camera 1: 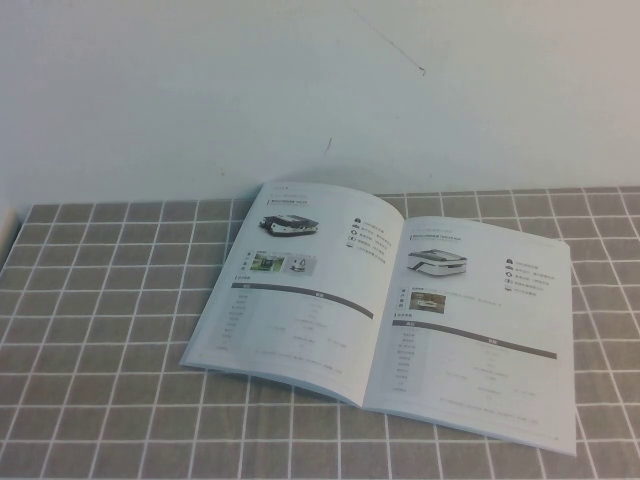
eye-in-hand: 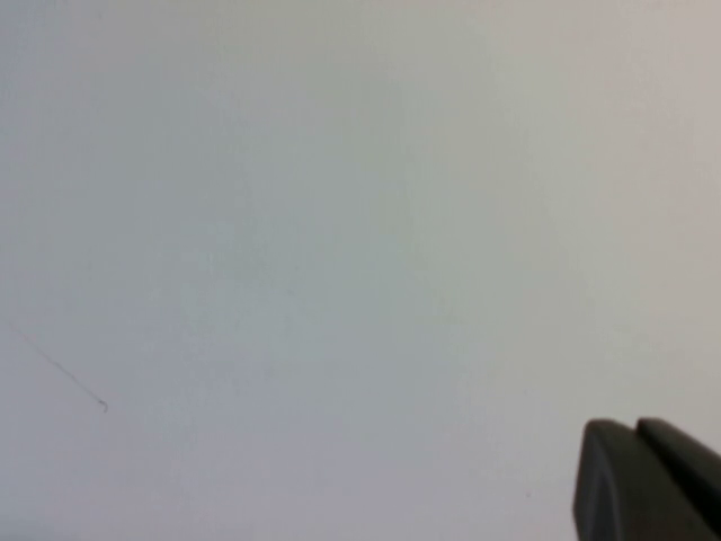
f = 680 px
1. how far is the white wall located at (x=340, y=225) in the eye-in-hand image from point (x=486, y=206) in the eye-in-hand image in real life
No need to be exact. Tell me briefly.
Around 0.12 metres.
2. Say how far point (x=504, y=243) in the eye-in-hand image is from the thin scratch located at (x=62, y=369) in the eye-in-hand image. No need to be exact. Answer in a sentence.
They're about 0.38 metres apart.
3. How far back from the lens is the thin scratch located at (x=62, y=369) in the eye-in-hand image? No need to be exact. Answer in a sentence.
The thin scratch located at (x=62, y=369) in the eye-in-hand image sits about 0.58 metres away.
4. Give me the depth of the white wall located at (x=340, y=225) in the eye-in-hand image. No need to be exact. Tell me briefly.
Roughly 0.54 metres.
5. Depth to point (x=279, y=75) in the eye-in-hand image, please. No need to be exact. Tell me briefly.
0.52 metres, roughly.
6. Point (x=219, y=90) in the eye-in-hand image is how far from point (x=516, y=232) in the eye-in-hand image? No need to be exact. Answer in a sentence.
I'd say 0.25 metres.
